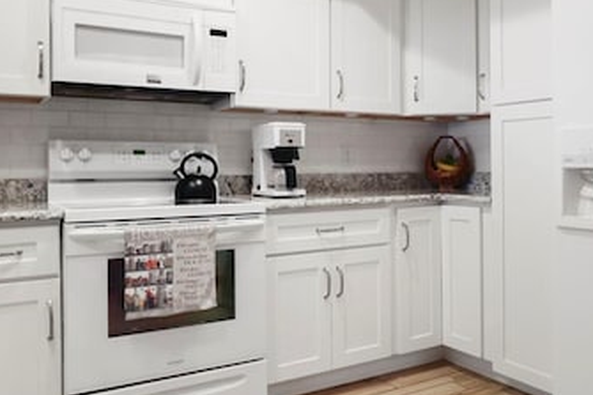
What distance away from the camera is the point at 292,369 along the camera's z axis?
2.87m

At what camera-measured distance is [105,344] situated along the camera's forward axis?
240cm

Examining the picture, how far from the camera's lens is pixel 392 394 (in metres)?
2.94

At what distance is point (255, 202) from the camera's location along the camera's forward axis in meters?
2.66

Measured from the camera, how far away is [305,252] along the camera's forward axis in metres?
2.89

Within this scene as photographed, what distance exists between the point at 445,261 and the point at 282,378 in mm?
1085

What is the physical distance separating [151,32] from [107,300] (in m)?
1.17

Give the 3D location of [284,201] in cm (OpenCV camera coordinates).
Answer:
(-5, 1, 286)

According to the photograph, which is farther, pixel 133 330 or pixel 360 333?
pixel 360 333

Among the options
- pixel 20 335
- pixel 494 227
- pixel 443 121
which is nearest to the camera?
pixel 20 335

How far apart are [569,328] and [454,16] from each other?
1.95 meters

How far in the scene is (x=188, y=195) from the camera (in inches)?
110

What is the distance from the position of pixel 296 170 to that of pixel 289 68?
57 centimetres

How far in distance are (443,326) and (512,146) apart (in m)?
1.13

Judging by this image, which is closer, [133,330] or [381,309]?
[133,330]

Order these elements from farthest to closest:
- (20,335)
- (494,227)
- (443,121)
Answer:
(443,121) → (494,227) → (20,335)

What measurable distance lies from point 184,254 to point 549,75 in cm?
176

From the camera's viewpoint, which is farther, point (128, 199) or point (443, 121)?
point (443, 121)

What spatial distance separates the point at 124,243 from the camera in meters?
2.38

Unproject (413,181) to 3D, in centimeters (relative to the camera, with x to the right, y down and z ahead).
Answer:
(78, -11, 387)

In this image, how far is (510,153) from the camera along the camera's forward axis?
2.73m

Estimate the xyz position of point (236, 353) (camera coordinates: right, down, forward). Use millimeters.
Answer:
(-249, 668, 2635)

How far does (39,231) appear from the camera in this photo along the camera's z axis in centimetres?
234
